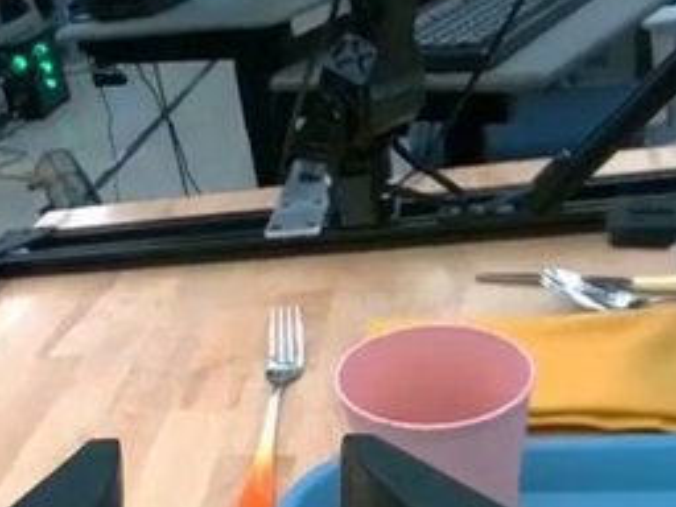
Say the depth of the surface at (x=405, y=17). Depth: 698 mm.
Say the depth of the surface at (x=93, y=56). Depth: 1373 mm.
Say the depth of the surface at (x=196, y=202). Depth: 945 mm.
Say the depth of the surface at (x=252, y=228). Depth: 842 mm.
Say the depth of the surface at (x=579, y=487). Depth: 467 mm.
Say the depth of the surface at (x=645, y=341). Depth: 571 mm.
